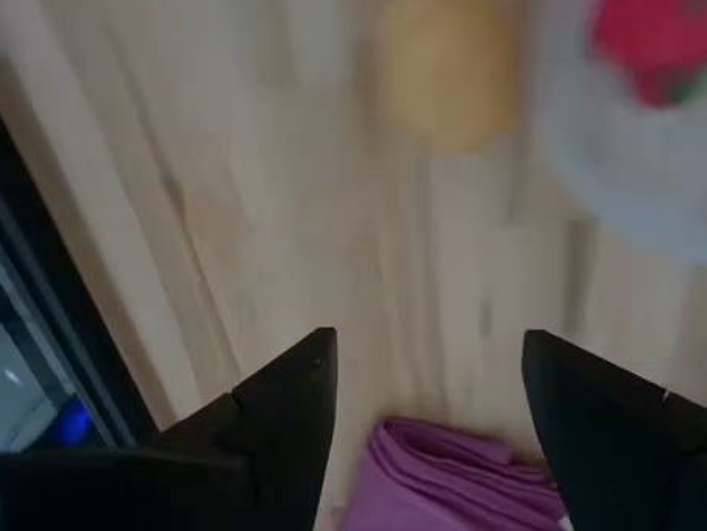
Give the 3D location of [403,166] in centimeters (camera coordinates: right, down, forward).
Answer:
(2.1, -4.1, 20.9)

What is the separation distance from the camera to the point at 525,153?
0.199m

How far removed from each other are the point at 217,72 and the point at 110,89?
1.84 inches

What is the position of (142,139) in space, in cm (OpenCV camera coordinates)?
(-8.9, -5.3, 21.9)

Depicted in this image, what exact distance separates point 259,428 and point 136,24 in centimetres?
18.5

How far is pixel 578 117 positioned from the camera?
189 mm

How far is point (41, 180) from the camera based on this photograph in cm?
23.6

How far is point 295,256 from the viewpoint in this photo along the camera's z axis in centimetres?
23.9

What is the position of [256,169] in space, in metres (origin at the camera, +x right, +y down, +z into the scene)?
(-0.041, -0.041, 0.219)

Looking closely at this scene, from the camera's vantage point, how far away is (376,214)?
0.729ft

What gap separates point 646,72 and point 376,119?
9.7 centimetres

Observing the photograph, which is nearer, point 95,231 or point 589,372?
point 589,372

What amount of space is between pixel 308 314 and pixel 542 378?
173 mm

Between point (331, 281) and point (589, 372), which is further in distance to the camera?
point (331, 281)

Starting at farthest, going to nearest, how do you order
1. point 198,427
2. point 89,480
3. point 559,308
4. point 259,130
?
point 559,308 > point 259,130 > point 198,427 > point 89,480

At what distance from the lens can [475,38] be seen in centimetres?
17.9

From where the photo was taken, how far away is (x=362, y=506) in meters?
0.290

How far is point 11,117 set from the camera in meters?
0.222

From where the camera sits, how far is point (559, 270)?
22.4 cm

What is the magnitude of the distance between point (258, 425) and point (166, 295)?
0.697ft

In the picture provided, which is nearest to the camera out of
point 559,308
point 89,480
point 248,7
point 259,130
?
point 89,480

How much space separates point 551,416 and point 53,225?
243mm

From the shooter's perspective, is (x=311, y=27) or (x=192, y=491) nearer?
(x=192, y=491)
